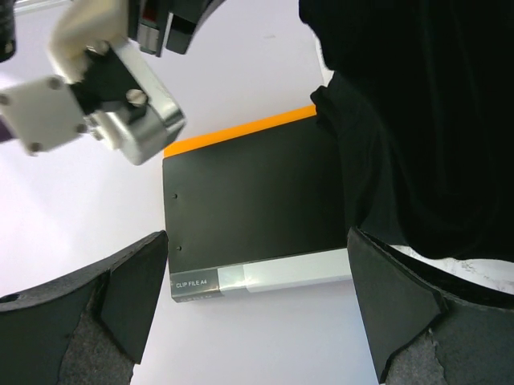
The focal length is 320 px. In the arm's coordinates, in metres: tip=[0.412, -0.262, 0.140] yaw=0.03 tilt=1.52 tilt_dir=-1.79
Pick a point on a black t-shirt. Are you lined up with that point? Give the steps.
Black t-shirt: at (426, 120)
Going straight down, the gripper lands at: (497, 190)
Offset right in the picture ≈ -0.014 m
Offset up in the picture ≈ -0.048 m (measured parallel to the ground, though from here the point appears above the landing spot)
Picture right, in the arm's axes = (cos(yaw), sin(yaw)) = (cos(0.03), sin(0.03)) = (1.000, 0.030)
Picture up, in the arm's axes = (-sin(yaw), cos(yaw)) = (-0.030, 1.000)
Move = offset right · picture right + offset up · picture up = -0.014 · (1.000, 0.030) + (-0.048) · (-0.030, 1.000) = (-0.013, -0.048) m
Goal = tip + move = (0.412, -0.262) + (-0.013, -0.048) = (0.399, -0.310) m
Distance to move = √((-0.013)² + (-0.048)²) = 0.050 m
Lined up (within 0.02 m)? 0.050 ≥ 0.02, so no
